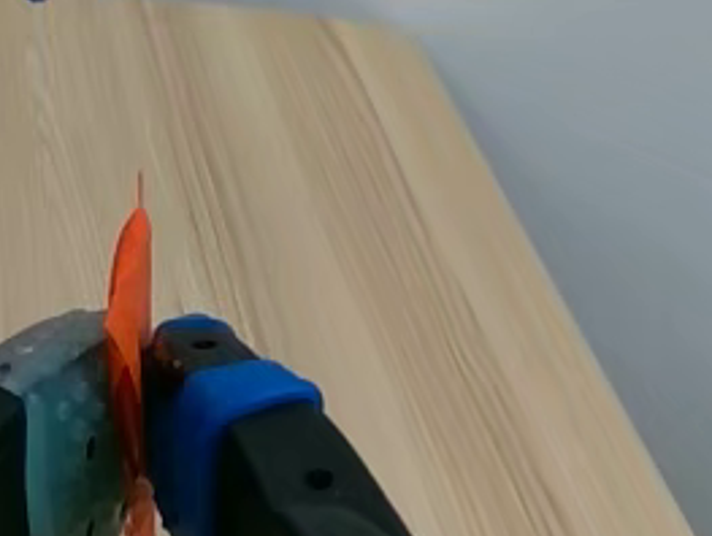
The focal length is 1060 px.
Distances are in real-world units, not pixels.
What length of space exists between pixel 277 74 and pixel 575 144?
0.261 meters

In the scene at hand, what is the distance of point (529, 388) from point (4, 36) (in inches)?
16.15

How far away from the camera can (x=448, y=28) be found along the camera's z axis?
85.8 cm

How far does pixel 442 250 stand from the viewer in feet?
2.255

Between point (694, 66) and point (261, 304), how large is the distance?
41.3 cm

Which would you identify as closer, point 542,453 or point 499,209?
point 542,453

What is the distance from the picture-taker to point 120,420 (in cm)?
12.1

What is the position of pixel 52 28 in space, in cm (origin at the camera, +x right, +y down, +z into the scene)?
(-21.0, -16.5, 72.4)

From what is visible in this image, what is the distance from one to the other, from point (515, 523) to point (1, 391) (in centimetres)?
47.7

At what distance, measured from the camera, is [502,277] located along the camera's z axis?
688 millimetres

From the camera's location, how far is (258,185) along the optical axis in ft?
2.206

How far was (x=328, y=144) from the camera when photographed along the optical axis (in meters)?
0.729

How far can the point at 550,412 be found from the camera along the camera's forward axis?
0.613 m

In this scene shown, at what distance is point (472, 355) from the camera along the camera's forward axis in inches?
24.62

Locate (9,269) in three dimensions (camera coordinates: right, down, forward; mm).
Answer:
(-186, 0, 554)

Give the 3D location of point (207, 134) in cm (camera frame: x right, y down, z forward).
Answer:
(-9.8, -8.7, 69.3)

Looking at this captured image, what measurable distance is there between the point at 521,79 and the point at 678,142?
13.0 centimetres

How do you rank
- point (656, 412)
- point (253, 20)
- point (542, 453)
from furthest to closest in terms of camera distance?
point (656, 412) → point (253, 20) → point (542, 453)

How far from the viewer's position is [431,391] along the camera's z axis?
0.593m

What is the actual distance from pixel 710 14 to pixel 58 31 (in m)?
0.463

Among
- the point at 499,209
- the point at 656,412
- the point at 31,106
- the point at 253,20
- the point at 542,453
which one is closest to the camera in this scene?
the point at 542,453

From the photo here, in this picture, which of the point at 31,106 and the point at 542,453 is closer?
the point at 542,453

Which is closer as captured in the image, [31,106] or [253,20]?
[31,106]
